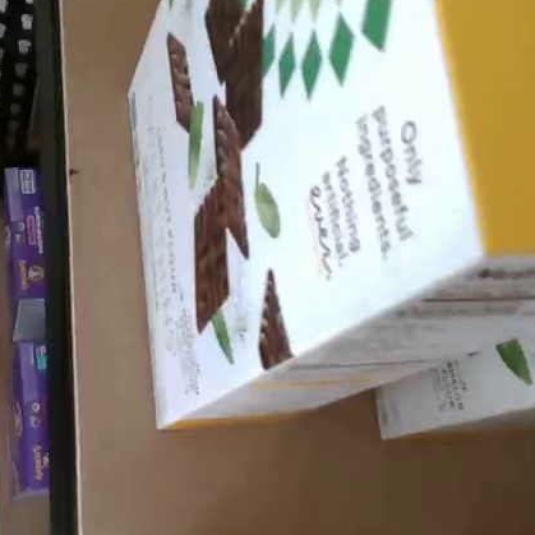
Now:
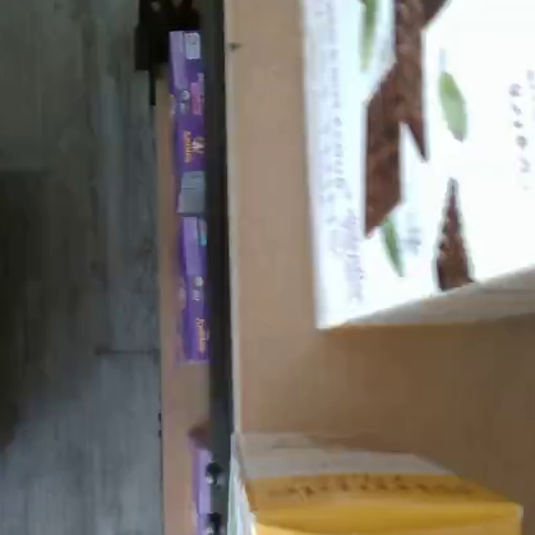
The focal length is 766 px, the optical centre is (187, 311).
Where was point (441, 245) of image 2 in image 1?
[262, 329]
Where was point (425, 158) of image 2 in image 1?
[247, 256]
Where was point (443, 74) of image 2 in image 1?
[259, 184]
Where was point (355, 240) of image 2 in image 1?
[190, 337]
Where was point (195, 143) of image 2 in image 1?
[31, 271]
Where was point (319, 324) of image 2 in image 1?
[160, 424]
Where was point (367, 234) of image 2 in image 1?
[199, 329]
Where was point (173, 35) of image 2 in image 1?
[8, 171]
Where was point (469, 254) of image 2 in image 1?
[287, 333]
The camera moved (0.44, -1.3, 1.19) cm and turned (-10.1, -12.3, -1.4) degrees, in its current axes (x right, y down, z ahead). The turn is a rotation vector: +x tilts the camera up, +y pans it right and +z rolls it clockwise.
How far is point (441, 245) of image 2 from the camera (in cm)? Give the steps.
Match in image 1: (262, 329)
Lens distortion: small
With the camera's turn undone = (262, 329) rotated by (10.1, 12.3, 1.4) degrees = (438, 194)
Disparity in y = 194 - 245 = -51 px
Pixels from centre = 194 - 311 = -117 px
Depth = (focal length · move down - pixels from centre · move ahead) / disparity = (766 · (-1.3) - (-117) · 1.19) / (-51) = (-995.8 - (-139.23)) / (-51) = -856.57 / (-51) = 16.8 cm
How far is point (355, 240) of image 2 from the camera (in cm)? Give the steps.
Match in image 1: (190, 337)
Lens distortion: small
With the camera's turn undone = (190, 337) rotated by (10.1, 12.3, 1.4) degrees = (359, 202)
Disparity in y = 202 - 240 = -38 px
Pixels from centre = 202 - 311 = -109 px
Depth = (focal length · move down - pixels from centre · move ahead) / disparity = (766 · (-1.3) - (-109) · 1.19) / (-38) = (-995.8 - (-129.71)) / (-38) = -866.09 / (-38) = 22.8 cm
